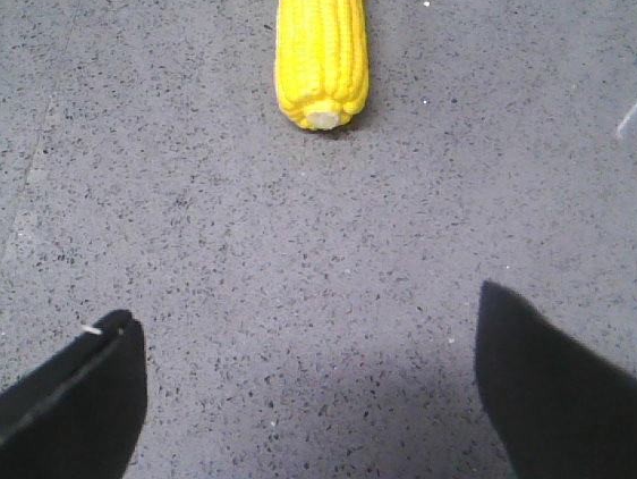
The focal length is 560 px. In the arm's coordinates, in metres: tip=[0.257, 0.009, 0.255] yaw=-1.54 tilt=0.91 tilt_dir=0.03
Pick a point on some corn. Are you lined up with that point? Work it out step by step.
Corn: at (321, 64)
Spot straight below the gripper: (319, 448)
Gap right in the image ≈ 0.004 m
Gap up in the image ≈ 0.178 m
Image right, in the arm's axes = (cos(yaw), sin(yaw)) = (cos(-1.54), sin(-1.54)) = (0.031, -1.000)
Image up, in the arm's axes = (-sin(yaw), cos(yaw)) = (1.000, 0.031)
Move = gap right × image right + gap up × image up = 0.004 × (0.031, -1.000) + 0.178 × (1.000, 0.031) = (0.178, 0.002) m
Target = tip + move = (0.257, 0.009) + (0.178, 0.002) = (0.435, 0.011) m
Length of the move = √(0.178² + 0.002²) = 0.178 m
Lined up (within 0.02 m)? 0.178 ≥ 0.02, so no
